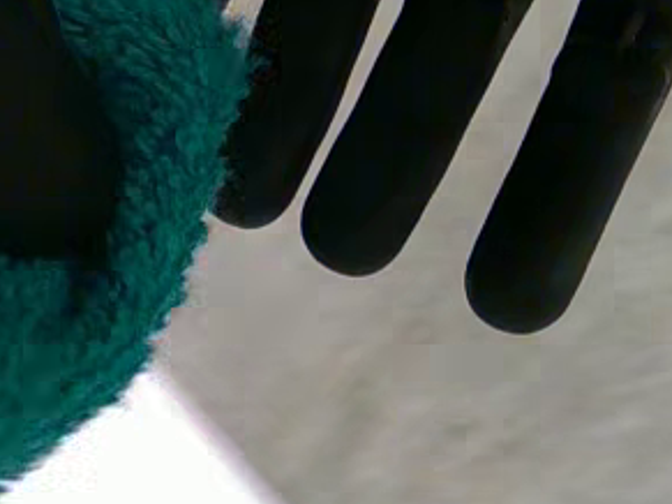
Give the depth of pixel (479, 162) relative to the camera.
A. 1133 millimetres B. 430 millimetres C. 698 millimetres D. 264 millimetres
C.
Find the distance between pixel (451, 206) and the camera.
A. 1873 millimetres B. 1147 millimetres C. 702 millimetres
C.
How far off is pixel (285, 463) from whoever took this picture?
A. 504 millimetres B. 728 millimetres
B.
